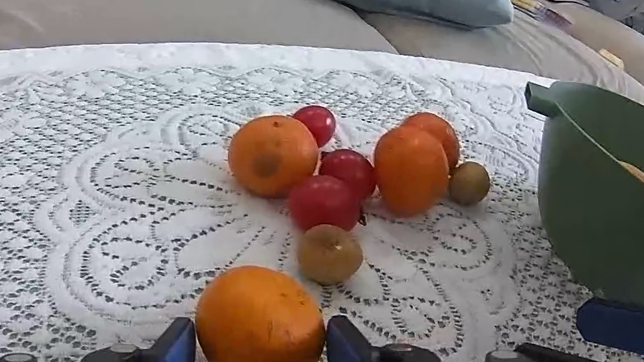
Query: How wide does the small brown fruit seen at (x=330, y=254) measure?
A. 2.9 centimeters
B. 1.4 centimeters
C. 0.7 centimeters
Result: A. 2.9 centimeters
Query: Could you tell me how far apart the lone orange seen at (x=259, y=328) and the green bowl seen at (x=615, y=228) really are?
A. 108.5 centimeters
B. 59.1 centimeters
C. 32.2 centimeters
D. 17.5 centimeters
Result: D. 17.5 centimeters
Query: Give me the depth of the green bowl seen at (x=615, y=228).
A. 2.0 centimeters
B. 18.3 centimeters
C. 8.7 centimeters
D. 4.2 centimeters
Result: B. 18.3 centimeters
